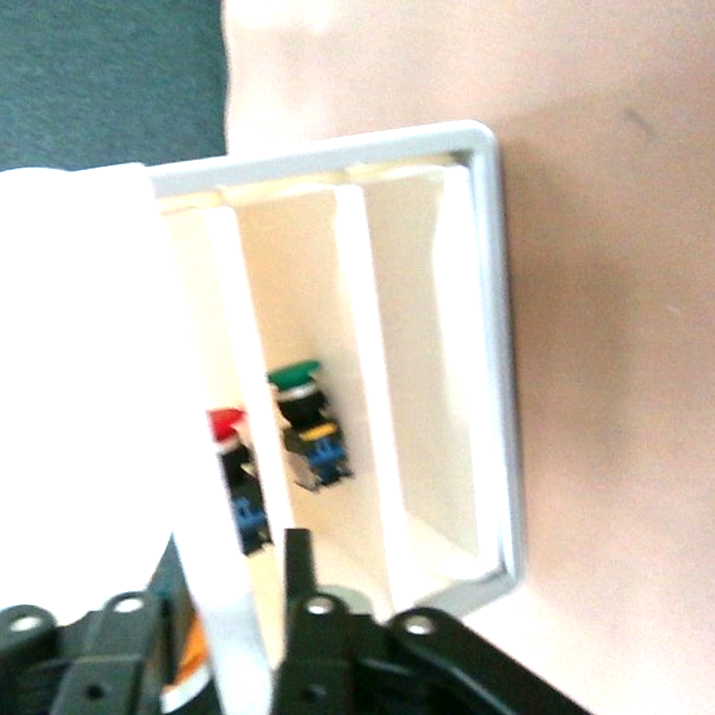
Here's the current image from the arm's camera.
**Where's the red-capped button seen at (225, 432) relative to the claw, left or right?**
left

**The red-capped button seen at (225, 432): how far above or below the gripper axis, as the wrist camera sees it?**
up 1.2 centimeters

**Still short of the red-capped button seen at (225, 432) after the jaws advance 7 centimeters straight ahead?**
yes

